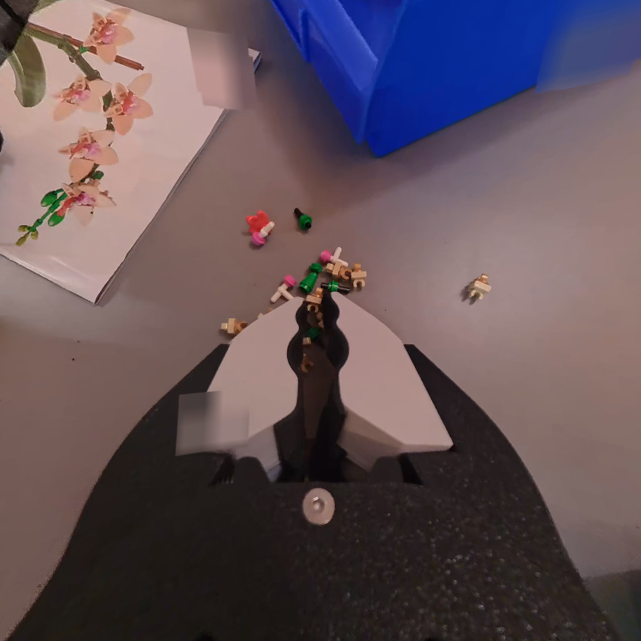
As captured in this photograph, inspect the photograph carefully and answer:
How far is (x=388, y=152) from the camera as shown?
0.164 metres

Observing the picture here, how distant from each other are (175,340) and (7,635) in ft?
0.482

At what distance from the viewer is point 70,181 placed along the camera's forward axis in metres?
0.173

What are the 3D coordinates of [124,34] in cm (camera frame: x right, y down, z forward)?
(-14.1, -20.6, 19.4)

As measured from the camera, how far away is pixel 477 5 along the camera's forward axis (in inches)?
3.83

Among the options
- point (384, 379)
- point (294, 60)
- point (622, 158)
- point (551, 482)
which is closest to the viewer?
point (384, 379)

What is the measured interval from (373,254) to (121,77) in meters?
0.218

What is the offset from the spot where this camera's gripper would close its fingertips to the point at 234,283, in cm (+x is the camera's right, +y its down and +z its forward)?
(-4.7, -1.0, 1.0)

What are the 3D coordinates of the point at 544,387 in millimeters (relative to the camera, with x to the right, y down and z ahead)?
(111, 33, 133)

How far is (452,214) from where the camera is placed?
155mm

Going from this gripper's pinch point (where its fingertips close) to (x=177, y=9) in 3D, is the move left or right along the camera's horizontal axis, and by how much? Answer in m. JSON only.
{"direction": "left", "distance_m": 0.105}

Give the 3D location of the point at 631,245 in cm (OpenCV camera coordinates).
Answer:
(16.8, -4.0, 14.6)

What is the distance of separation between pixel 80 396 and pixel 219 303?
0.087 metres

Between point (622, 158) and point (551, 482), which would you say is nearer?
point (551, 482)

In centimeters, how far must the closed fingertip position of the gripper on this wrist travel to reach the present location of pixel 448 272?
7.4

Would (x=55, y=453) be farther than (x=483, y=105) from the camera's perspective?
No

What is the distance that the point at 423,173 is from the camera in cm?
16.2

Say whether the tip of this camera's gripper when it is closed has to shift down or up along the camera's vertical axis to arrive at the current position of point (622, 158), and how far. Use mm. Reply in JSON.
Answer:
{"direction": "up", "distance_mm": 84}

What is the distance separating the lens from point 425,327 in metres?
0.142

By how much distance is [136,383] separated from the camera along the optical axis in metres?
0.144

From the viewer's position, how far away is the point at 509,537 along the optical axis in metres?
0.049

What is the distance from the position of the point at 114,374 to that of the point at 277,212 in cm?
12.8

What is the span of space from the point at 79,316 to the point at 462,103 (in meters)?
0.247

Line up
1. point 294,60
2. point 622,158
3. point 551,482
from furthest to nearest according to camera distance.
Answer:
point 294,60 > point 622,158 > point 551,482

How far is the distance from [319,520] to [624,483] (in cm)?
15.9

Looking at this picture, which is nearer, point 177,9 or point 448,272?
point 448,272

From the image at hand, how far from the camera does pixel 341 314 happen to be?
110 millimetres
